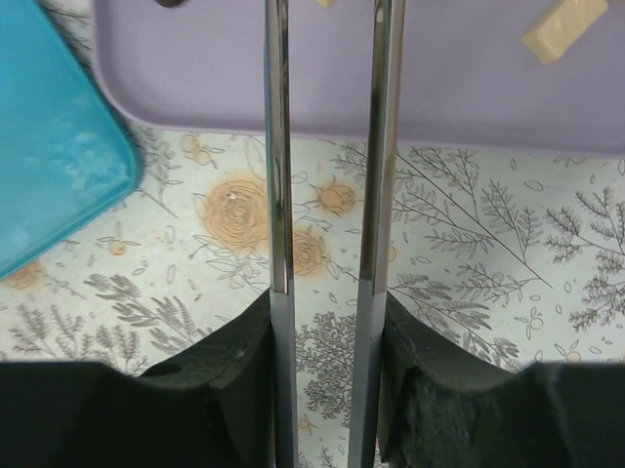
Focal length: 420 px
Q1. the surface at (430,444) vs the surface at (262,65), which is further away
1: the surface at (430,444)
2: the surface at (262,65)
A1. 2

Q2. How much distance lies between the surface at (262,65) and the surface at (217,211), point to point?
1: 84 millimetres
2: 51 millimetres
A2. 1

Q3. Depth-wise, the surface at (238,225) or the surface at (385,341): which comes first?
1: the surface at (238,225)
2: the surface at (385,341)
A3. 2

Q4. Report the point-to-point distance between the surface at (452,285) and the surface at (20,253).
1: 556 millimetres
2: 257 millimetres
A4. 2

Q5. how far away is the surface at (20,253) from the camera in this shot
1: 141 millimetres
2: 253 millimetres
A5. 2

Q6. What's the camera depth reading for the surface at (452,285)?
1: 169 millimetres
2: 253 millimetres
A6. 2

